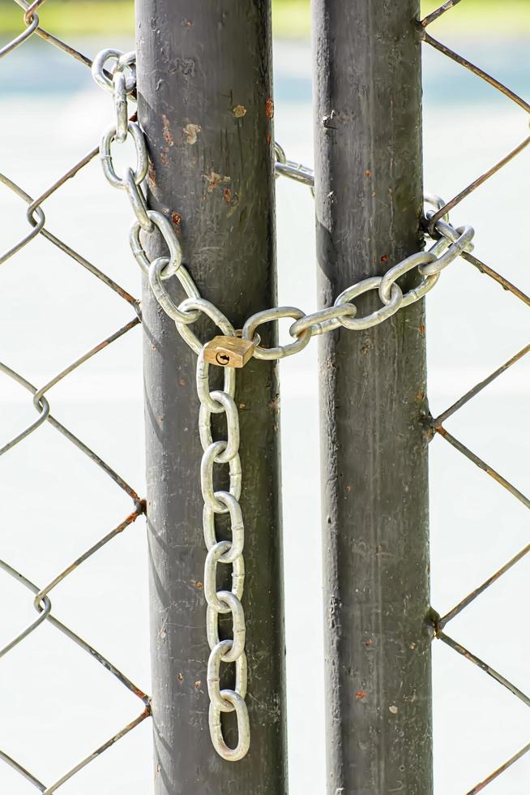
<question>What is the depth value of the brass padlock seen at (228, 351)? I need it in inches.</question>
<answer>26 inches.</answer>
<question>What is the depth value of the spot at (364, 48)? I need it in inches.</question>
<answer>27 inches.</answer>
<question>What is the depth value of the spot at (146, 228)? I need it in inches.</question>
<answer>27 inches.</answer>
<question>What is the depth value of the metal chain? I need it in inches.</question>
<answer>26 inches.</answer>
